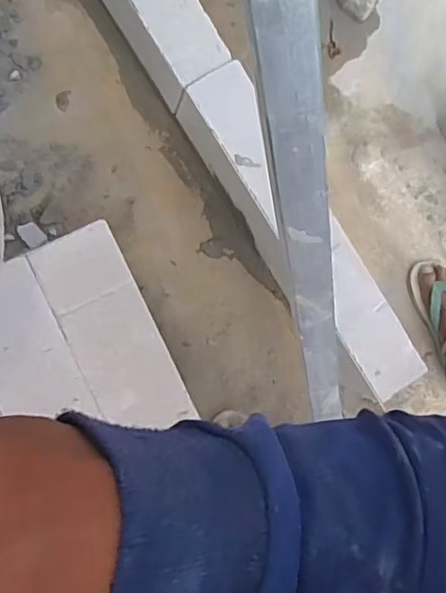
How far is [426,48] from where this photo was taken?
1165 millimetres

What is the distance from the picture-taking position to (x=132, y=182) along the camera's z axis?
109.7 cm

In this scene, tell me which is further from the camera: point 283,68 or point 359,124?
point 359,124

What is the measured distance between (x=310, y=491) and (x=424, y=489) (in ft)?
0.138

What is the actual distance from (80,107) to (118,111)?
0.070m

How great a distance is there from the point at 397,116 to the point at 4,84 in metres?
0.747

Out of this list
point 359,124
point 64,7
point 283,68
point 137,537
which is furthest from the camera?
point 359,124

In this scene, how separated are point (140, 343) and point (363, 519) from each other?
57.8 cm

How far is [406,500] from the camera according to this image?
171mm

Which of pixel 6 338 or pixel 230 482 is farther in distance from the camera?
pixel 6 338

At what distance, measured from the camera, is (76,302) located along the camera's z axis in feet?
2.297

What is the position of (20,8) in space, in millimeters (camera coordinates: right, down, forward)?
(-365, -519, 1032)

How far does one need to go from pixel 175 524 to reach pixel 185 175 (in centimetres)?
102.1

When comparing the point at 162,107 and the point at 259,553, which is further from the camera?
the point at 162,107

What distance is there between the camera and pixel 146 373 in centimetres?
72.4

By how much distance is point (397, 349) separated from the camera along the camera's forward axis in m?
0.977

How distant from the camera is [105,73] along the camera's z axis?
1.067m

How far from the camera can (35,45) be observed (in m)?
1.045

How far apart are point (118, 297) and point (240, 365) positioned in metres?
0.468

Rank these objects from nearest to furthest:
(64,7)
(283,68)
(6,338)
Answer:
(283,68) → (6,338) → (64,7)

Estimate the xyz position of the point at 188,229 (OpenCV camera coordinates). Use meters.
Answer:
(-0.064, -0.127, 1.118)

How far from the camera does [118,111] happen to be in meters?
1.080

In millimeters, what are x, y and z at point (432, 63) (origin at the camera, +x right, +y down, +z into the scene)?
(426, -474, 1170)
